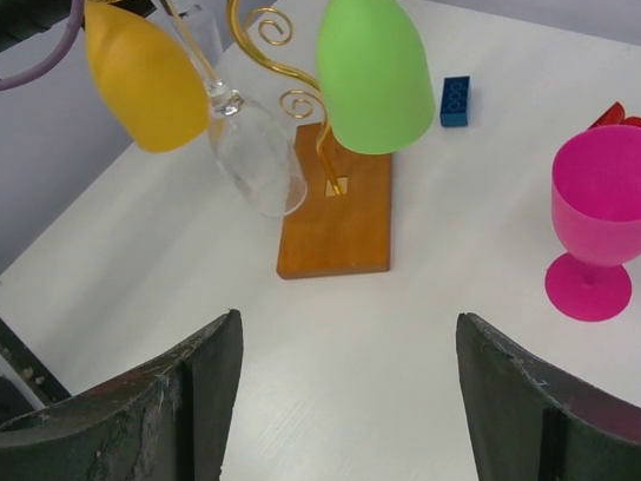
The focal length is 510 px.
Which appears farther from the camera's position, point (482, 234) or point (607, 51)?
point (607, 51)

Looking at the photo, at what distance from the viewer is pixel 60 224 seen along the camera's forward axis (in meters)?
0.729

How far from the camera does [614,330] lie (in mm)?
424

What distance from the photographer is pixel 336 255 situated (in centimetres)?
53.5

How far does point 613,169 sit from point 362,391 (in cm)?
28.3

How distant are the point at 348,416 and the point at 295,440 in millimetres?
53

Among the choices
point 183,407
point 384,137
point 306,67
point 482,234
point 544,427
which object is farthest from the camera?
point 306,67

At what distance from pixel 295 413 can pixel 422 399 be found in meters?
0.120

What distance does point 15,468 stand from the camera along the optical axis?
0.169ft

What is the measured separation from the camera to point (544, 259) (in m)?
0.478

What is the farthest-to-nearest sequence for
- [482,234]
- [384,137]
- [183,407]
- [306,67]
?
[306,67]
[482,234]
[384,137]
[183,407]

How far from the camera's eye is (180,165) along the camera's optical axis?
716 mm

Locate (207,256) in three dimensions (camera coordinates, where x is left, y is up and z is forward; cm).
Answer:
(13.1, -1.9, 61.3)

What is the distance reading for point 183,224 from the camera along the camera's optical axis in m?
0.654

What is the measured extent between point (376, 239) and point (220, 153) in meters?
0.210

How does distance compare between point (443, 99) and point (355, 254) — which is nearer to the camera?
point (355, 254)

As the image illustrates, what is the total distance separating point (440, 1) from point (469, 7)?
0.161 ft

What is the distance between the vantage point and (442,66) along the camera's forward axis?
2.173 ft

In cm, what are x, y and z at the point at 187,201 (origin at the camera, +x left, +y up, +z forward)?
(16.9, 5.0, 67.4)

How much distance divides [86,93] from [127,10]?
0.406 m

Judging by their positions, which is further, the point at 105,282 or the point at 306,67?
the point at 306,67

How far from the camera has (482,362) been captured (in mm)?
115

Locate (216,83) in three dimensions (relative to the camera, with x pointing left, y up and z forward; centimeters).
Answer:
(6.8, 10.4, 34.5)
